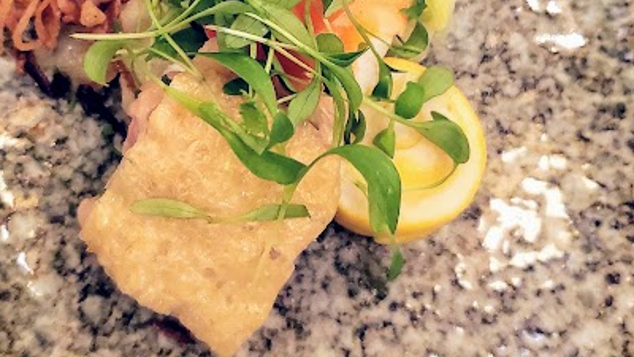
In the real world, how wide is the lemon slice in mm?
I'd estimate 34 millimeters.

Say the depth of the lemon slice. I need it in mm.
Depth: 252 millimeters.

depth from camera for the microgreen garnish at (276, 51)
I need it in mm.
The camera is 240 millimeters from the microgreen garnish at (276, 51).

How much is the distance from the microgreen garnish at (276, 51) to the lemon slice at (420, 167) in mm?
~39 millimeters

